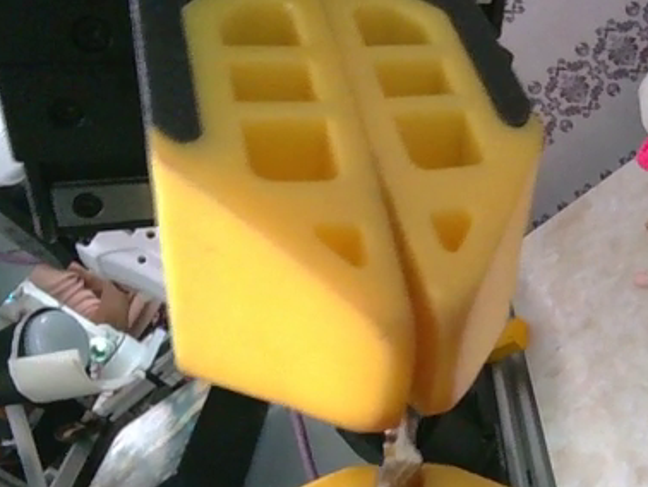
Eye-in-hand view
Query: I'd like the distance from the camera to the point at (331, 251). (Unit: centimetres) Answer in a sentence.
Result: The camera is 7.4 centimeters from the point at (331, 251).
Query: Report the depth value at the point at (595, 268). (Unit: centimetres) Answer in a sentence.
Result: The point at (595, 268) sits about 56.7 centimeters away.
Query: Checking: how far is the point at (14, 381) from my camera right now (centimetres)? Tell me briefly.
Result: Looks like 93.4 centimeters.
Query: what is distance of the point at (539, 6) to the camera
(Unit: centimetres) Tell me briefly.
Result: 63.9 centimeters or so.
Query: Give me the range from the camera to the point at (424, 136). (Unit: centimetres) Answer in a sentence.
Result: It's about 8.7 centimeters away.
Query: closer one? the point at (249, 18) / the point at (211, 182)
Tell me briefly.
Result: The point at (211, 182).
